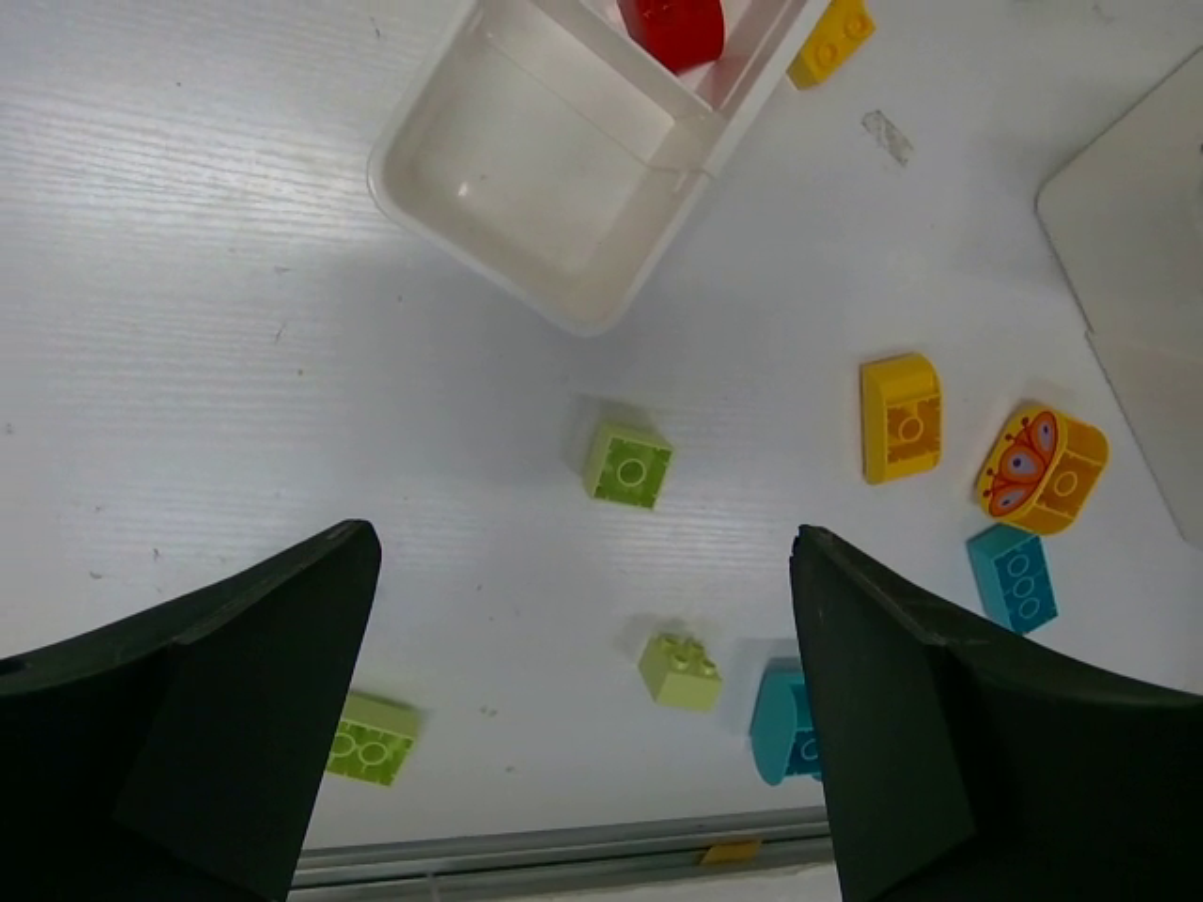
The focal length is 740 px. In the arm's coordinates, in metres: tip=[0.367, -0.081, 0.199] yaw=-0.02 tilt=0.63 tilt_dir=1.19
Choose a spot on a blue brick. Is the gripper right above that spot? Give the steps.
Blue brick: pixel (1008, 562)
Where the gripper would land: (482, 371)
Error right in the image: about 0.279 m
Error up in the image: about -0.112 m
Image right, in the arm's axes = (cos(yaw), sin(yaw)) = (cos(-0.02), sin(-0.02)) = (1.000, -0.020)
Image up, in the arm's axes = (-sin(yaw), cos(yaw)) = (0.020, 1.000)
Move = error right * image right + error up * image up = 0.279 * (1.000, -0.020) + (-0.112) * (0.020, 1.000) = (0.277, -0.118) m
New position = tip + move = (0.367, -0.081) + (0.277, -0.118) = (0.644, -0.199) m
Distance to move = sqrt(0.277^2 + (-0.118)^2) = 0.301 m
Lined up (within 0.02 m)? 0.301 >= 0.02, so no
